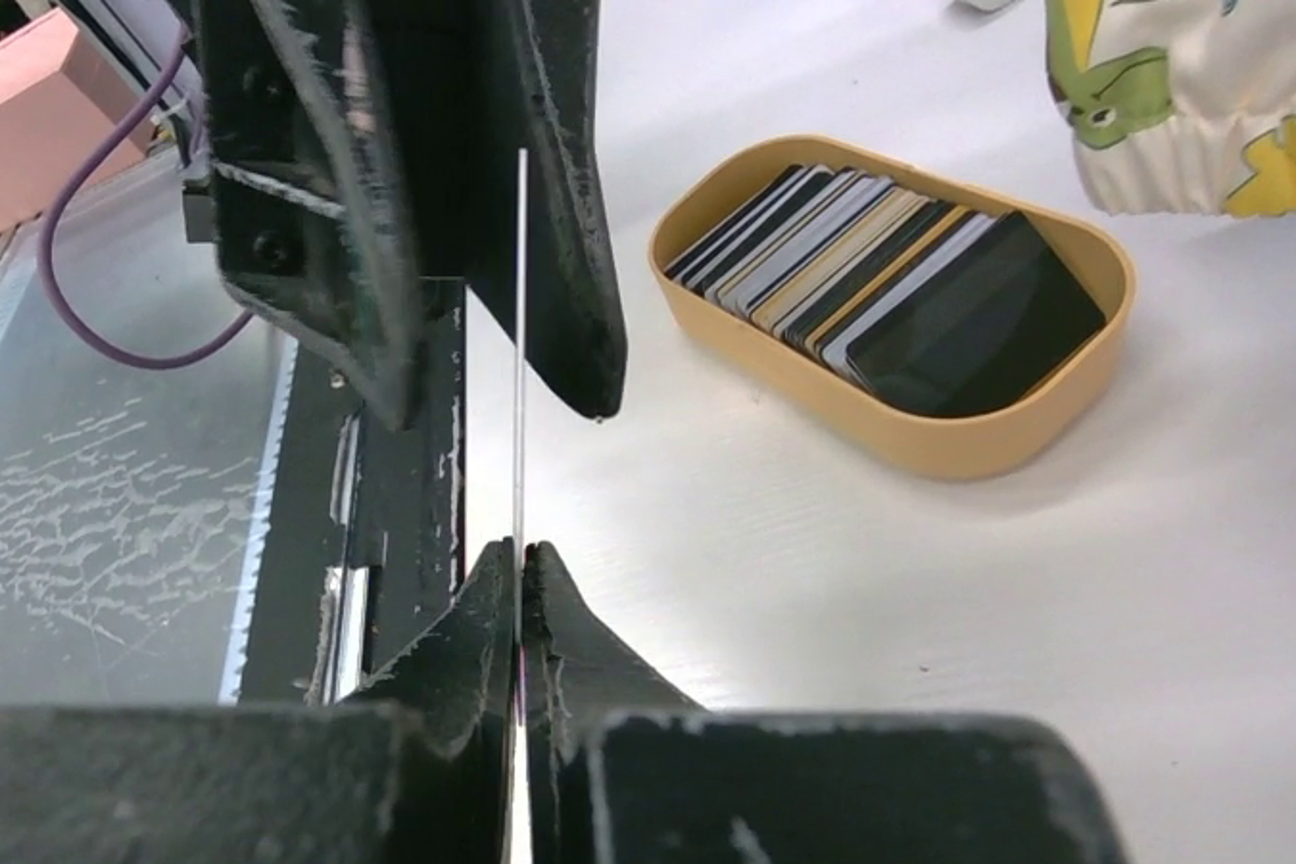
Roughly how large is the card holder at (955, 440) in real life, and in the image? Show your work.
Real size ~ 19.5 cm
Edge pixels: (655, 233), (1107, 383)
Apparent size = sqrt((1107 - 655)**2 + (383 - 233)**2) = 476 px
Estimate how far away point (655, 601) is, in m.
0.329
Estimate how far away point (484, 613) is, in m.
0.106
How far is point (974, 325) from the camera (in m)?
0.298
